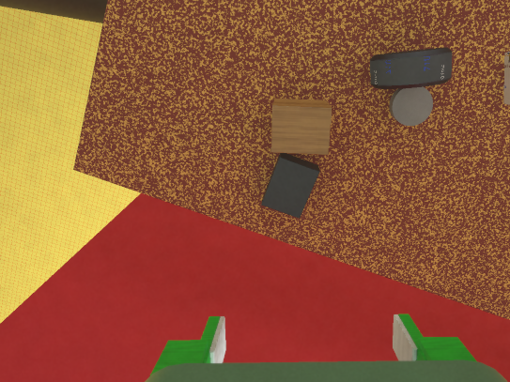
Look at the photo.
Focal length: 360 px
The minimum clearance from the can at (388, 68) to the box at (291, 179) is 5 inches.
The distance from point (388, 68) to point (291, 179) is 7 inches.
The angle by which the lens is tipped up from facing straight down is 21 deg.
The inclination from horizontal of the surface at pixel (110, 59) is 0 deg.
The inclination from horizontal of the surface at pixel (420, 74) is 3 deg.
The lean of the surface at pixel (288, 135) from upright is 90 deg.
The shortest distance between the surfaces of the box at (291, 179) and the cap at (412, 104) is 4 inches.
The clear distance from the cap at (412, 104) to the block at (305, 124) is 3 inches.
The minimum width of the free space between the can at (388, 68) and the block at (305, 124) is 2 inches.
